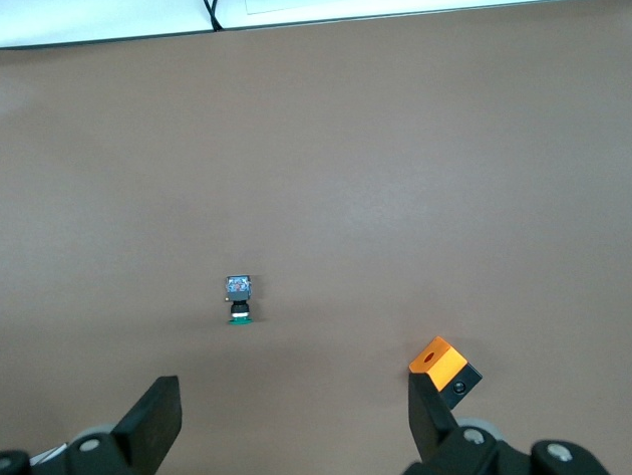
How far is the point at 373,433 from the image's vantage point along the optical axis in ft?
2.096

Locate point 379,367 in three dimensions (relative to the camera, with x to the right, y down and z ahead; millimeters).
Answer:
(106, 215, 640)

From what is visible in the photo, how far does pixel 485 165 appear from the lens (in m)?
0.641

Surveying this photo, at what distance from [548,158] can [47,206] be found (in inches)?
33.45

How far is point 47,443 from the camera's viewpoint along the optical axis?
0.655 metres

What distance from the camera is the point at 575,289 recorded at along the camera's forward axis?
631 millimetres

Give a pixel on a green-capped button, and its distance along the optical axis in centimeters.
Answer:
[239, 299], 62.4 centimeters

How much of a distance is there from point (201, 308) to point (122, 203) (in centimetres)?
22.3

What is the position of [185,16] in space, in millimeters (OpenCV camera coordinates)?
(-219, -370, 650)

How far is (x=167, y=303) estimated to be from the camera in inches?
25.76

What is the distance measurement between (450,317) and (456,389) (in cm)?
11.8

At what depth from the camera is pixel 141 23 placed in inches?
25.70

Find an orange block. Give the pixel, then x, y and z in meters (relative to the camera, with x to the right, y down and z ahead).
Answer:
(445,368), at (0.191, 0.191, 0.564)

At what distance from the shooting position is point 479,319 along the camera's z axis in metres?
0.636

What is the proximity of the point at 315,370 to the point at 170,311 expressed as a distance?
26.3 centimetres

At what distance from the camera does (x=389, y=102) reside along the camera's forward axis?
25.50 inches
